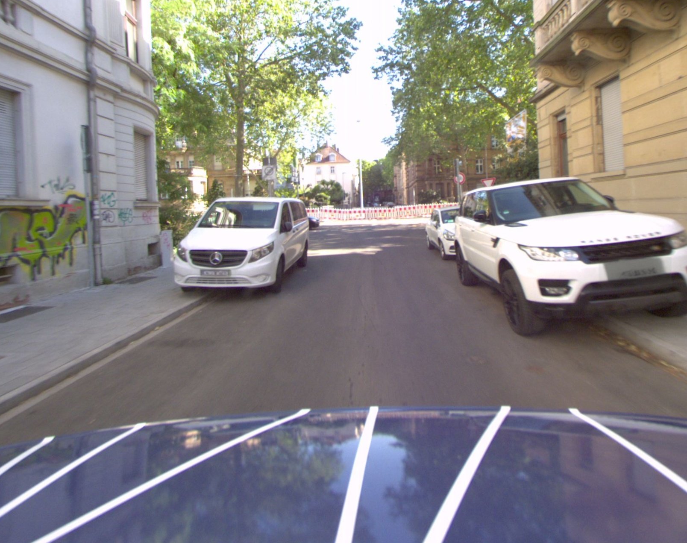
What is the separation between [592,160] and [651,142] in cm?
203

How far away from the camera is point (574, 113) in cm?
897

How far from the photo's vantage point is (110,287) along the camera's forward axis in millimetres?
8994

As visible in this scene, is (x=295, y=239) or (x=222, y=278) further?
(x=295, y=239)

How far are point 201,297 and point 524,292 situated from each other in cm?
608

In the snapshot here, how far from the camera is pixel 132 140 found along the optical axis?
9958 mm

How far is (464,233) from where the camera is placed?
6485 millimetres

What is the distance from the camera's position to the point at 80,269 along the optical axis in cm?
836

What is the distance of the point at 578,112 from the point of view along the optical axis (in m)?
8.84

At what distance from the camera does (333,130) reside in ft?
142

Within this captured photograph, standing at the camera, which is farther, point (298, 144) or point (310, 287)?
point (298, 144)

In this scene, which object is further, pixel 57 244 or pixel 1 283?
pixel 57 244

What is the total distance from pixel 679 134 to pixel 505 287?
177 inches

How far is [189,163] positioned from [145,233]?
5120 centimetres

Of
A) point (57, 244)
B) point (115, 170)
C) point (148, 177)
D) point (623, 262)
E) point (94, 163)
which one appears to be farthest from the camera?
point (148, 177)

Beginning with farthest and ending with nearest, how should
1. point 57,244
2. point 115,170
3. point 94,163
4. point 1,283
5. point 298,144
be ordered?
1. point 298,144
2. point 115,170
3. point 94,163
4. point 57,244
5. point 1,283

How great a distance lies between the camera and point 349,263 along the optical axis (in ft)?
38.4

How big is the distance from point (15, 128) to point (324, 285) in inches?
242

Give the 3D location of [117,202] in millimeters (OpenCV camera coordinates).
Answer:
(-5191, -1638, 9347)

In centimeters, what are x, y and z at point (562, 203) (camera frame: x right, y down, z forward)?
(352, -107, 585)

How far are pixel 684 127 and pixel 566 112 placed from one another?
485 centimetres

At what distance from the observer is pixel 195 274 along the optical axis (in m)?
6.94

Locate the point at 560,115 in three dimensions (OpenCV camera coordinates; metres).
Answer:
(6.39, -4.52, 10.35)
